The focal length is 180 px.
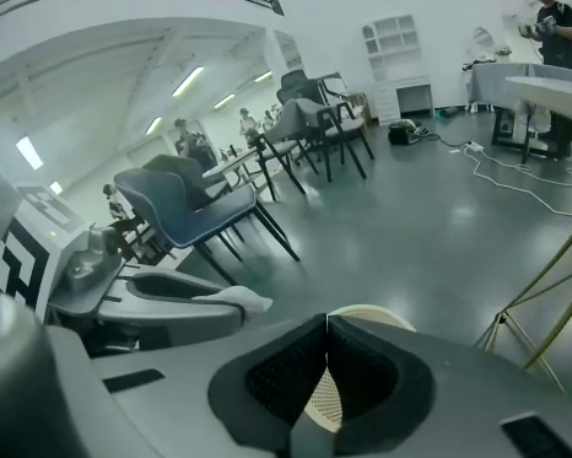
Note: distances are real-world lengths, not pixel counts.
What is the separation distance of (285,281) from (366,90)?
3.975m

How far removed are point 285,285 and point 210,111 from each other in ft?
19.624

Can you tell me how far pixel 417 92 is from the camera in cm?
249.6

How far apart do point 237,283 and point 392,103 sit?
3627 mm

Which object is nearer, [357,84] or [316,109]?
[316,109]

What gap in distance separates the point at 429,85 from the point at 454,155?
2.226m

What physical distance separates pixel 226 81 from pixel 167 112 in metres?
1.793

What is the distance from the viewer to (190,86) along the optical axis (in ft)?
12.858

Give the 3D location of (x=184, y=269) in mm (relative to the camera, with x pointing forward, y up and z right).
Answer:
(1646, -367, -934)

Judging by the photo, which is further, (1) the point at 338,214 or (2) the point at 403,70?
(2) the point at 403,70

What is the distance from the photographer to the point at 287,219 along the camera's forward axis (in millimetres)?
1510

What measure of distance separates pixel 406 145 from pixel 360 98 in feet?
6.116

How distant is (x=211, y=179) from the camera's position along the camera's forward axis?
7.333 feet

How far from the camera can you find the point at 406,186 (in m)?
1.146

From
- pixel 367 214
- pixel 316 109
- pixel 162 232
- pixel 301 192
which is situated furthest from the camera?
pixel 301 192

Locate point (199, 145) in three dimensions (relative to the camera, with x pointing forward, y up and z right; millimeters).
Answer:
(2742, 1284, -1401)

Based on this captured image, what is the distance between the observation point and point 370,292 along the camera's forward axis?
707 mm

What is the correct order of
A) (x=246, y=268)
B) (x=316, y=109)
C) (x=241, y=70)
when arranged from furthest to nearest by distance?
(x=241, y=70)
(x=316, y=109)
(x=246, y=268)

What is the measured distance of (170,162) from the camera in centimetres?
102.1

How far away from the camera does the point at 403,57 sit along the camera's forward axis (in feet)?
7.171

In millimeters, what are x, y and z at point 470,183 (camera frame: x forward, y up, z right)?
(842, 308, 1222)

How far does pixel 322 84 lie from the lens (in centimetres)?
232.0
